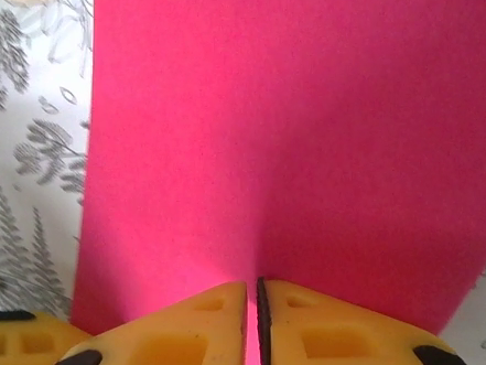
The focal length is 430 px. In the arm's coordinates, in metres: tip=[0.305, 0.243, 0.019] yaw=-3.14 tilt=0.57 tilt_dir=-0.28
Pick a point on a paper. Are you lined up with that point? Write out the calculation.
Paper: at (335, 92)
Spot straight below the gripper: (272, 280)
Gap right in the picture ≈ 0.013 m
Gap up in the picture ≈ 0.045 m
Picture right, in the arm's axes = (cos(yaw), sin(yaw)) = (cos(-3.14), sin(-3.14)) = (-1.000, -0.002)
Picture up, in the arm's axes = (-sin(yaw), cos(yaw)) = (0.002, -1.000)
Move = gap right × picture right + gap up × picture up = 0.013 × (-1.000, -0.002) + 0.045 × (0.002, -1.000) = (-0.013, -0.045) m
Goal = tip + move = (0.305, 0.243) + (-0.013, -0.045) = (0.292, 0.198) m
Distance to move = √((-0.013)² + (-0.045)²) = 0.047 m
Lined up (within 0.02 m)? 0.047 ≥ 0.02, so no
